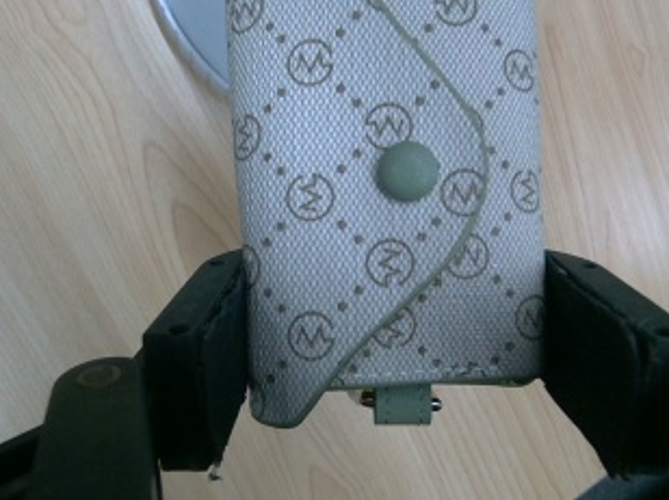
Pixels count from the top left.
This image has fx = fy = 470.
the round green stud at [408, 165] measured width (inches): 0.4
Distance (the round green stud at [408, 165], the grey pouch at [384, 79]) (inches): 0.6
